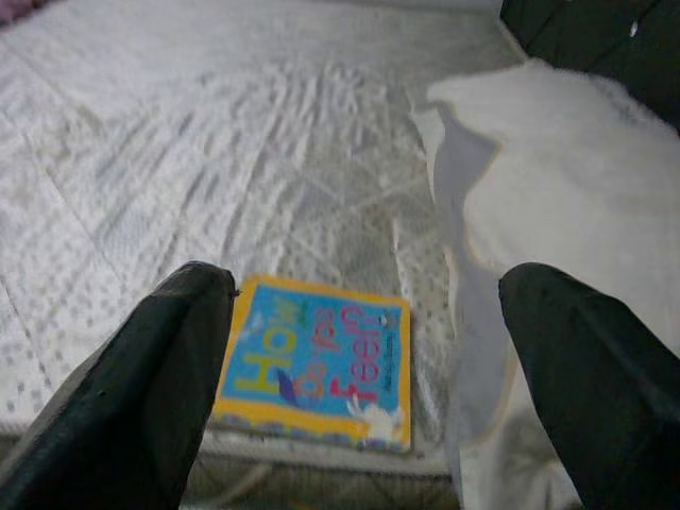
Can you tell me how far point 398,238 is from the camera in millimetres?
585

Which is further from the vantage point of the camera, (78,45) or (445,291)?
(78,45)

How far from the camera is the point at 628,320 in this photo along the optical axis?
72 mm

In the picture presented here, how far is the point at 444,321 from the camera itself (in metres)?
0.494

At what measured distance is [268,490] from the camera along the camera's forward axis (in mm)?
375

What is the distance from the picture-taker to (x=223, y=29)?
109.1 cm

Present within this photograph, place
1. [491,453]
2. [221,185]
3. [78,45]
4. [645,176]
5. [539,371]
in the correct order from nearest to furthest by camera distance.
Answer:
[539,371] < [491,453] < [645,176] < [221,185] < [78,45]

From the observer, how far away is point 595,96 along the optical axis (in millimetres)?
526

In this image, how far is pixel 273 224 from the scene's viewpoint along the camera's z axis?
57.6 centimetres

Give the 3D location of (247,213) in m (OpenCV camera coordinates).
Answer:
(-0.127, -0.050, 0.588)

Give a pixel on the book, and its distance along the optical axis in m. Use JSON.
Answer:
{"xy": [320, 362], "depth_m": 0.430}

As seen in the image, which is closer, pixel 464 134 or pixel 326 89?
pixel 464 134

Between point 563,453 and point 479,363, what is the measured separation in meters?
0.308

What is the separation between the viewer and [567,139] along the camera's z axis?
1.494 ft

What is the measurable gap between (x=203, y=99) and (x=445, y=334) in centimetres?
62.7

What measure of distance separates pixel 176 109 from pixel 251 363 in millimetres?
553

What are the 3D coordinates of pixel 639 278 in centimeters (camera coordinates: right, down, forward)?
(23.2, 2.3, 33.9)

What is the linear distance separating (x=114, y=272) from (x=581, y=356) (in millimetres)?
519
